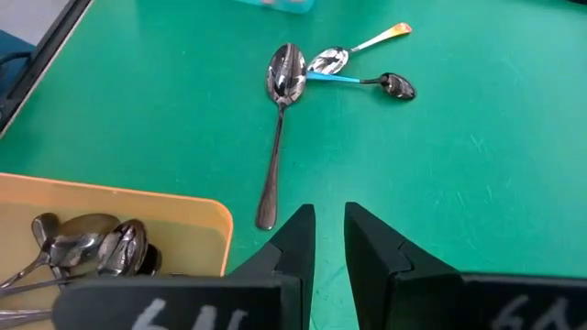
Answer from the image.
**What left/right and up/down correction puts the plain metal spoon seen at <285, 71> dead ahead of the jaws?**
left by 23 millimeters, up by 39 millimeters

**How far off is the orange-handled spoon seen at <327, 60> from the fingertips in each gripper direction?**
right by 27 millimeters, up by 48 millimeters, forward by 283 millimeters

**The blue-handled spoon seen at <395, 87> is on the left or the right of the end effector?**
right

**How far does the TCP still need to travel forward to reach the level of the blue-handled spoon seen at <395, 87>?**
272 millimeters

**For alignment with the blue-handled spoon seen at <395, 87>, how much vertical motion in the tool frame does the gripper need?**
up by 18 millimeters

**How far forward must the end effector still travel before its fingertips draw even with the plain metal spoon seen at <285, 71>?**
237 millimeters

